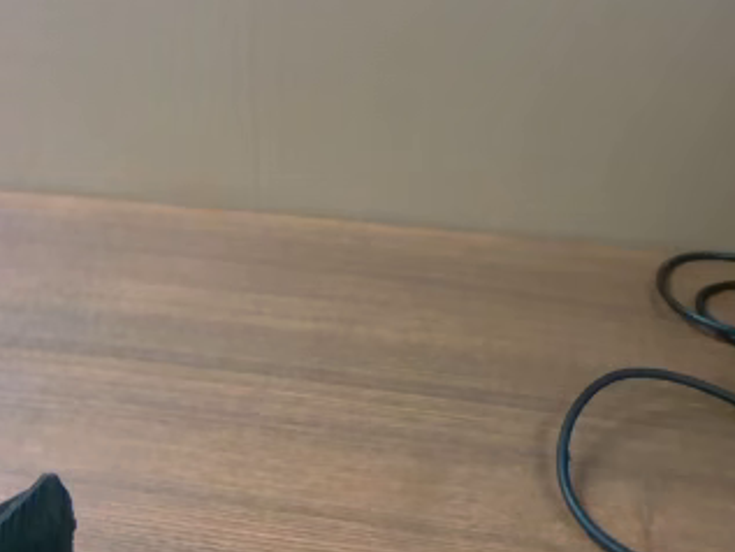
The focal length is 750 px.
The estimated depth of the spot at pixel (638, 465) from the camera is 37 cm.
The difference in camera distance, the spot at pixel (179, 112) minus the spot at pixel (726, 318), is 14 cm.
The spot at pixel (161, 381) sits 44 cm from the camera.
Taking depth into account, the spot at pixel (105, 476) and the spot at pixel (15, 397) are 9 cm apart.
